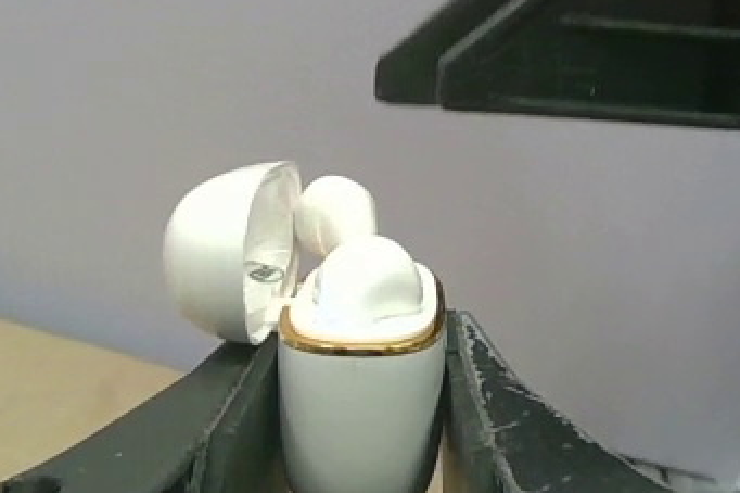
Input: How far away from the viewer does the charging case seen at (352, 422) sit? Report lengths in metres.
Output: 0.108 m
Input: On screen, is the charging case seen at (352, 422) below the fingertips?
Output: yes
